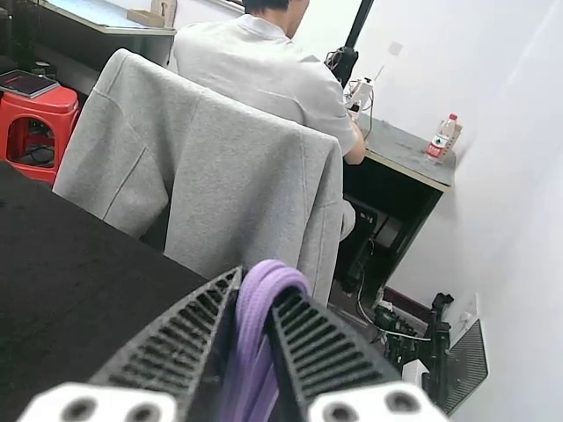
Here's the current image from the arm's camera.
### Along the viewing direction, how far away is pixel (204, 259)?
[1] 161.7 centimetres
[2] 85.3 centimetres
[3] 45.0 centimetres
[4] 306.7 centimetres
[2] 85.3 centimetres

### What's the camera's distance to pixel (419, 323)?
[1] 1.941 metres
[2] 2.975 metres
[1] 1.941 metres

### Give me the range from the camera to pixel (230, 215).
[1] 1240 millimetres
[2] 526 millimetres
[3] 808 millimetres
[3] 808 millimetres

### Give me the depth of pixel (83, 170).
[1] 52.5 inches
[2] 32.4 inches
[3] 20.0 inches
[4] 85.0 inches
[2] 32.4 inches

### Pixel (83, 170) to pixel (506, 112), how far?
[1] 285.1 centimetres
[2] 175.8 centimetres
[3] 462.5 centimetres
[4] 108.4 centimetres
[2] 175.8 centimetres

